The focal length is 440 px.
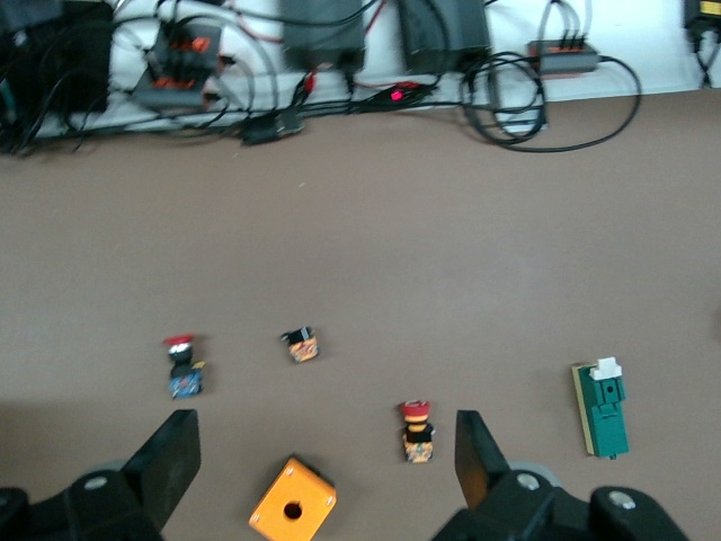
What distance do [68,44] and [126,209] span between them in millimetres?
240

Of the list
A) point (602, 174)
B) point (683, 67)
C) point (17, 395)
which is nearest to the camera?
point (17, 395)

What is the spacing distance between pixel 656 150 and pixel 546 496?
75.2cm

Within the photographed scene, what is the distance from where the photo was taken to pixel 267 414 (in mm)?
581

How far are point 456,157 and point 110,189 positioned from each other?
497 mm

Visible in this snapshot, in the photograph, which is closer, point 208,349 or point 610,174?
point 208,349

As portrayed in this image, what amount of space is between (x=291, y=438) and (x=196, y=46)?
56.1 centimetres

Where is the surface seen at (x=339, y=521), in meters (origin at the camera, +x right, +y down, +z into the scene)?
(-0.032, 0.322, 0.569)

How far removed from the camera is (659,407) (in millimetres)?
621

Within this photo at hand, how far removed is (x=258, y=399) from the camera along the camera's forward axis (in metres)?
0.58

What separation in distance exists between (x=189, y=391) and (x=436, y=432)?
0.33 metres

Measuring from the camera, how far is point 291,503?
51.3 cm

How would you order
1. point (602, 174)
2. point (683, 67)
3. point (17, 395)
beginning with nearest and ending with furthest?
point (17, 395), point (602, 174), point (683, 67)

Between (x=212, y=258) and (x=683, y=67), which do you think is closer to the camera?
(x=212, y=258)

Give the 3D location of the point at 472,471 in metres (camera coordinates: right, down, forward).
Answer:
(0.032, 0.057, 0.127)

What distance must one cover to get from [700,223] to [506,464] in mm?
740

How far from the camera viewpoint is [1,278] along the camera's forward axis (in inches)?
22.83

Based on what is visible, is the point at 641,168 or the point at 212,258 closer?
the point at 212,258

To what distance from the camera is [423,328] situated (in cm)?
61.2

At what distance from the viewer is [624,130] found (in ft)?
2.22

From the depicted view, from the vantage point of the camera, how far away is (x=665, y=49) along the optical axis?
71.2 centimetres

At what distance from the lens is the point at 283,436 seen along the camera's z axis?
579 millimetres

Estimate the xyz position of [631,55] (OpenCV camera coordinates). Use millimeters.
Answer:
(437, -358, 706)
